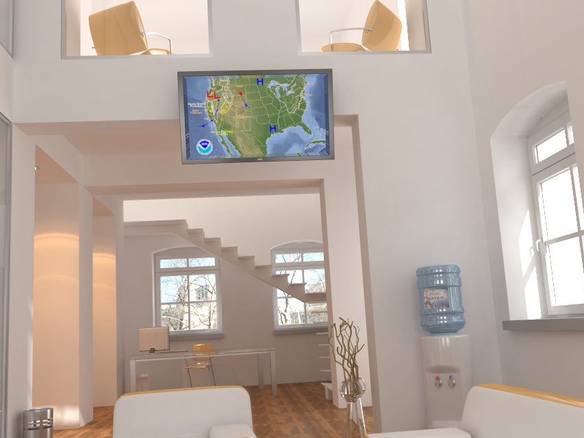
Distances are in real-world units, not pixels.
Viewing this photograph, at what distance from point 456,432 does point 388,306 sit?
2.20m

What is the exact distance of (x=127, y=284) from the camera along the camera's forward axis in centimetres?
1156

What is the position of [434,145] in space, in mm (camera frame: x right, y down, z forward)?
(1348, -696, 5761)

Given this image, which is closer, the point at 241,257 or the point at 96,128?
the point at 96,128

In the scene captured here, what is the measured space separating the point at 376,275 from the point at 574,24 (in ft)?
8.38

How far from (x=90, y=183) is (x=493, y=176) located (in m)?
5.06

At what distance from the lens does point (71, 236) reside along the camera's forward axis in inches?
297

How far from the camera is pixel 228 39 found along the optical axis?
5.79m

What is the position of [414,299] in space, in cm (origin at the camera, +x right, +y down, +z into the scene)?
(111, 73, 548)

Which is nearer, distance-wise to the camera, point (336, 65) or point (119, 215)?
point (336, 65)

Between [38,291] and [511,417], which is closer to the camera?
[511,417]

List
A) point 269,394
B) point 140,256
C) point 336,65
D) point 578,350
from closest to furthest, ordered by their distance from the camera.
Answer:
point 578,350, point 336,65, point 269,394, point 140,256

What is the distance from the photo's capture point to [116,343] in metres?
9.52

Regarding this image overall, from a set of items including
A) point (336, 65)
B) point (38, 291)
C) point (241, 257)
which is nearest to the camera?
point (336, 65)

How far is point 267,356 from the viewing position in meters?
11.5

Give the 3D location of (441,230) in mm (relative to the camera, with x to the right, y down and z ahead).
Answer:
(1386, 111, 5615)

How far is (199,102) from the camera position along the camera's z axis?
5.44m

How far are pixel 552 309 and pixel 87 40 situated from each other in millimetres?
4811

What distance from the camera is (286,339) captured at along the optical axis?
11.6m

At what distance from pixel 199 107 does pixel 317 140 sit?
3.61ft

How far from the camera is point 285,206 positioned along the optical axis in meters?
12.1

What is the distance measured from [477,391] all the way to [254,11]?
13.4 feet

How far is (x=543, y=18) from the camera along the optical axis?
4473 mm
